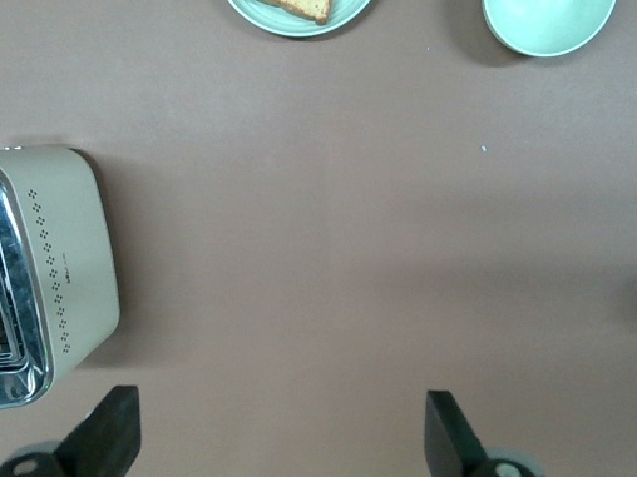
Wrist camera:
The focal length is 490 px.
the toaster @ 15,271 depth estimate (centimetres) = 43.7
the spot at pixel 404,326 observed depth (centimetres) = 62.6
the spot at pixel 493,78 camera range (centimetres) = 56.0
